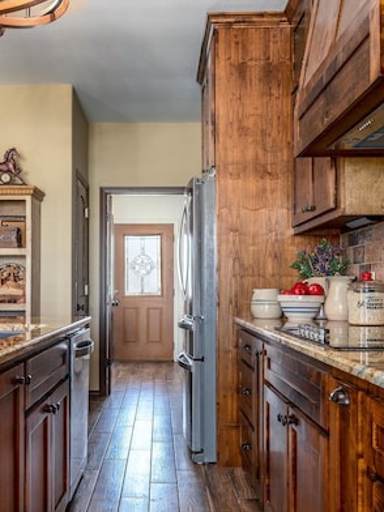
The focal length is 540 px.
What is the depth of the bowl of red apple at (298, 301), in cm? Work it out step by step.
Edges: (277, 299), (324, 299)
Physical span ≈ 24.9 cm
Span in the image = 324 - 277 = 47 px
Distance = focal length × physical span / span in the image = 540 × 24.9 / 47 = 286.1 cm
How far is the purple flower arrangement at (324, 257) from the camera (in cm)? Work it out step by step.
Edges: (290, 266), (349, 260)
Physical span ≈ 33.9 cm
Span in the image = √((349 - 290)² + (266 - 260)²) = 59 px
Distance = focal length × physical span / span in the image = 540 × 33.9 / 59 = 310.3 cm
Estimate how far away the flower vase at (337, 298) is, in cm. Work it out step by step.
Edges: (340, 275), (335, 321)
Physical span ≈ 22.8 cm
Span in the image = √((340 - 335)² + (321 - 275)²) = 46 px
Distance = focal length × physical span / span in the image = 540 × 22.8 / 46 = 267.7 cm
